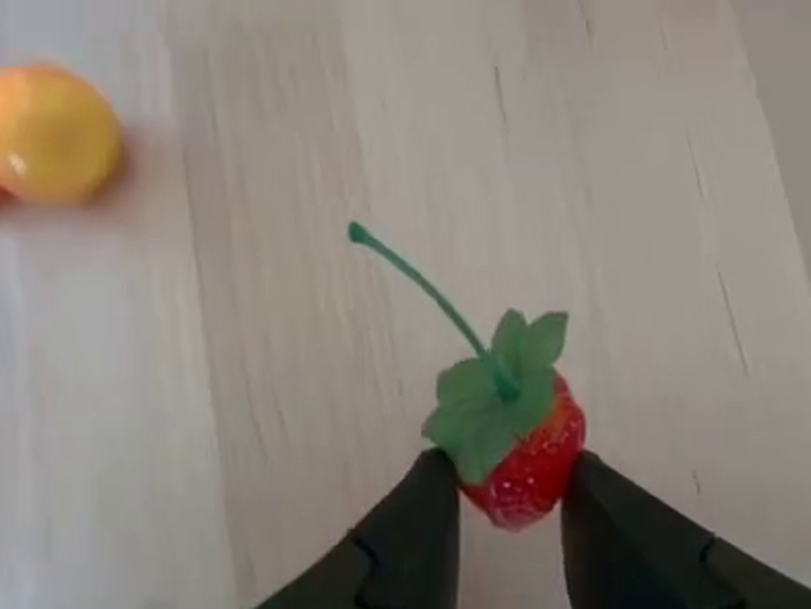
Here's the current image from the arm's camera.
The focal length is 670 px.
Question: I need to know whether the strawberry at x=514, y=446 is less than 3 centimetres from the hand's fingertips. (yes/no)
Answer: yes

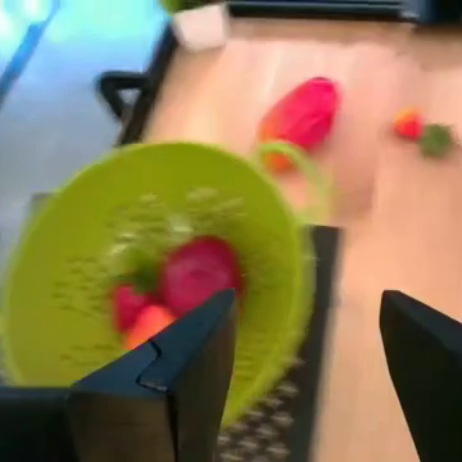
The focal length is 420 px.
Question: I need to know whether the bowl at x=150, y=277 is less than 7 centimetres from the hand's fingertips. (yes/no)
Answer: no

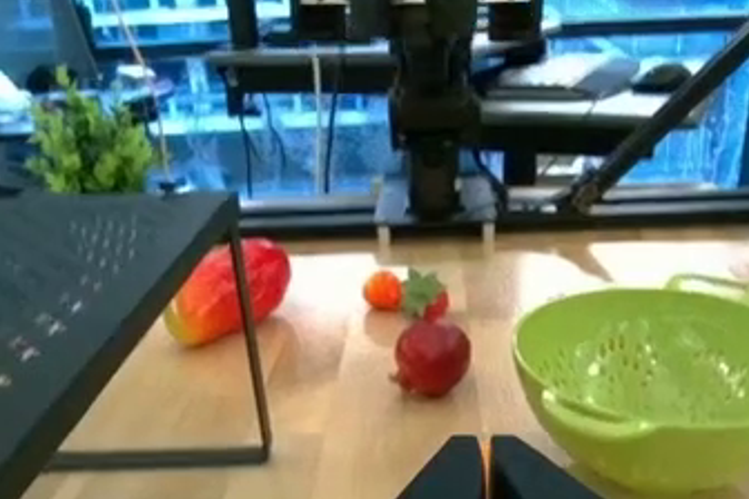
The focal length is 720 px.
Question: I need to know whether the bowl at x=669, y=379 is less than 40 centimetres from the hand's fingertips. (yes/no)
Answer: yes

